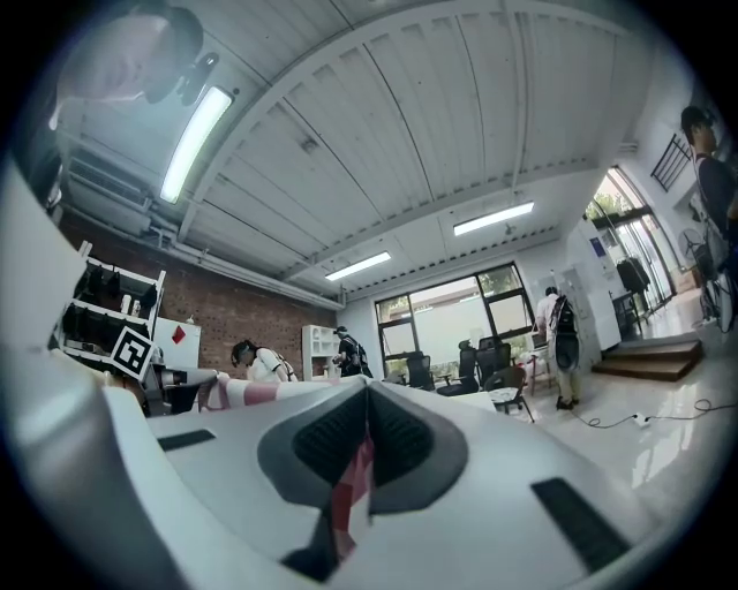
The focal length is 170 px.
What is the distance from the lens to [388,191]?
6.347 feet

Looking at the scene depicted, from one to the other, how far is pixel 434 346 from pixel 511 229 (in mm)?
2771

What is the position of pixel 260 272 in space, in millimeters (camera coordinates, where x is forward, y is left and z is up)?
(3208, 2295, 491)

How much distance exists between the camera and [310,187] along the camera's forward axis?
1.735 meters

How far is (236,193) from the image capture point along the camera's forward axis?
5.113 ft

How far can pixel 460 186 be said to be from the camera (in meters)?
1.871

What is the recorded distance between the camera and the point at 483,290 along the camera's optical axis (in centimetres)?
352.4

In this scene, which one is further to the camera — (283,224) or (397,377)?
(397,377)

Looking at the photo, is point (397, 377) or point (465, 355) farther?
point (397, 377)

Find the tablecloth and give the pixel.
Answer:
(349, 493)

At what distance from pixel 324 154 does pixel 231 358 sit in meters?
2.816

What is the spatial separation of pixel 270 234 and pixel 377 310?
10.329ft

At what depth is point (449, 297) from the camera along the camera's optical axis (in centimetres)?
386.0

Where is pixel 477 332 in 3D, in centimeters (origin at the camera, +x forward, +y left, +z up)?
(293.2, -200.0, -68.0)

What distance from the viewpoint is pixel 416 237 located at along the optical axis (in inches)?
112.81

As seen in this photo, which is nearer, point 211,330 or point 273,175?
point 273,175

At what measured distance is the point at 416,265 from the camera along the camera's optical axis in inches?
149.22

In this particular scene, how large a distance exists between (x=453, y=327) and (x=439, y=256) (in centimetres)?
160.9
